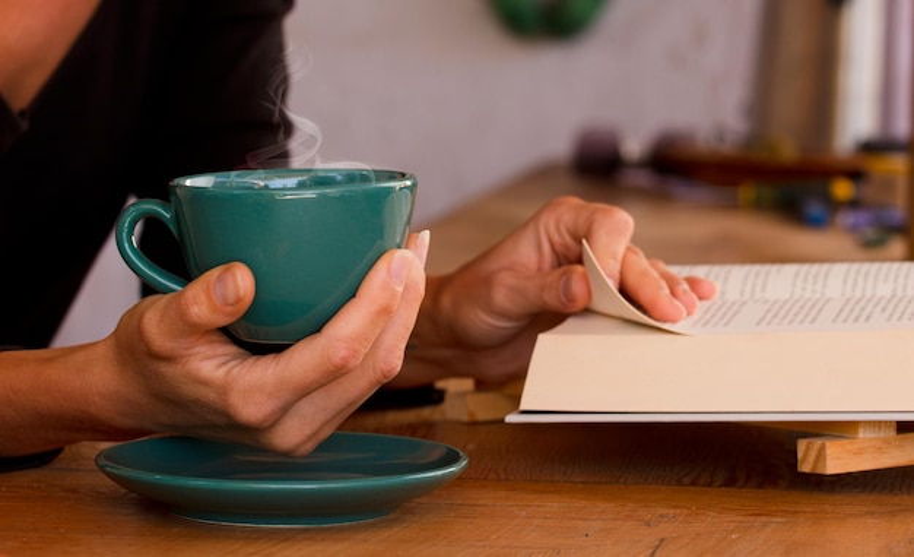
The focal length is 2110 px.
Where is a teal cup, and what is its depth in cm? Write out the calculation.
Pixel: (279, 239)
Opposite edges: (118, 247), (408, 230)
Size in the image = sqrt((408 - 118)^2 + (247 - 230)^2) = 290 px
Physical size ≈ 11.8 cm
Distance from the camera = focal length * physical size / size in the image = 2110 * 11.8 / 290 = 85.9 cm
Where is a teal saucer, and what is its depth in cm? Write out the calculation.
Pixel: (282, 478)
Opposite edges: (107, 475), (466, 464)
Size in the image = sqrt((466 - 107)^2 + (475 - 464)^2) = 359 px
Physical size ≈ 15.1 cm
Distance from the camera = focal length * physical size / size in the image = 2110 * 15.1 / 359 = 88.7 cm
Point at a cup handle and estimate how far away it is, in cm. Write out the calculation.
Pixel: (133, 246)
Opposite edges: (135, 202), (159, 291)
Size in the image = sqrt((159 - 135)^2 + (291 - 202)^2) = 92 px
Physical size ≈ 3.9 cm
Distance from the camera = focal length * physical size / size in the image = 2110 * 3.9 / 92 = 89.4 cm
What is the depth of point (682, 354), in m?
0.956
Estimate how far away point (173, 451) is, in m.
0.945
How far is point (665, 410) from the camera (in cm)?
93.8
